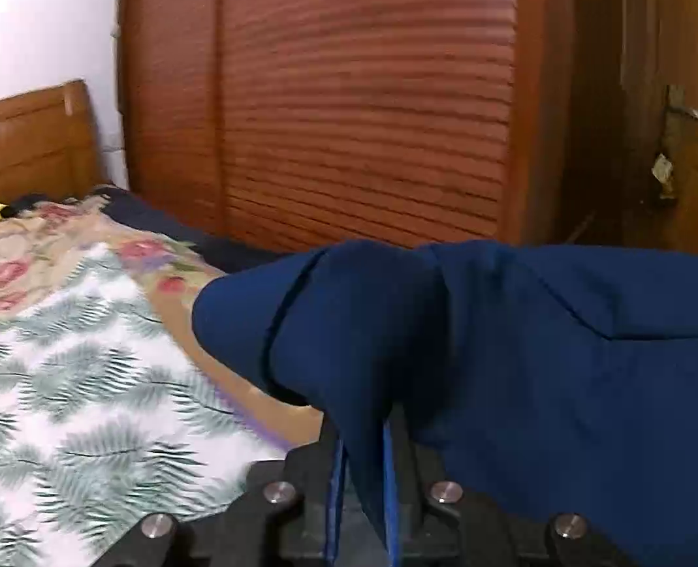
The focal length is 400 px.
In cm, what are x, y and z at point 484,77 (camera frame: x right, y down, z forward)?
(15.8, -25.1, 41.9)

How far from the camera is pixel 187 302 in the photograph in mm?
576

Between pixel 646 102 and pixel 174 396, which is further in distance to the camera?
pixel 646 102

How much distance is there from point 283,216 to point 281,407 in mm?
452

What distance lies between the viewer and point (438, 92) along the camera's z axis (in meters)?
0.468

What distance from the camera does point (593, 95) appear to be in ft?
1.674

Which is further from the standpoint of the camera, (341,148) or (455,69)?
(341,148)

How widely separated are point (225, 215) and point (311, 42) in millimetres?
497

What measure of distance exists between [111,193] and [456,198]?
1327 millimetres

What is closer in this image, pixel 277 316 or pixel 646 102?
pixel 277 316

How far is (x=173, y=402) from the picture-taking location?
1.426ft

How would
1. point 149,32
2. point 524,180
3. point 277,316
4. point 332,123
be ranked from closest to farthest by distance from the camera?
1. point 277,316
2. point 524,180
3. point 332,123
4. point 149,32

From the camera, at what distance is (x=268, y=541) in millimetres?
60

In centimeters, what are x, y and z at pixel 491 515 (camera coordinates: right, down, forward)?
(3.0, 4.8, 7.0)

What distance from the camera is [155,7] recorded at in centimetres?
94.8

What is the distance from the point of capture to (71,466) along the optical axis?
339 mm

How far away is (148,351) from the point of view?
0.505 meters

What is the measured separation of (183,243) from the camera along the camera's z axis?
0.799 m

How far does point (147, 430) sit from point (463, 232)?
1.527ft

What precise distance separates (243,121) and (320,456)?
817 mm

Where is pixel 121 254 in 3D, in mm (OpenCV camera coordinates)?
(-452, -63, 704)

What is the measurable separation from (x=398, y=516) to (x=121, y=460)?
0.411m

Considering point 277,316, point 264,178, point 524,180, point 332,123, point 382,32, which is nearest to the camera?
point 277,316
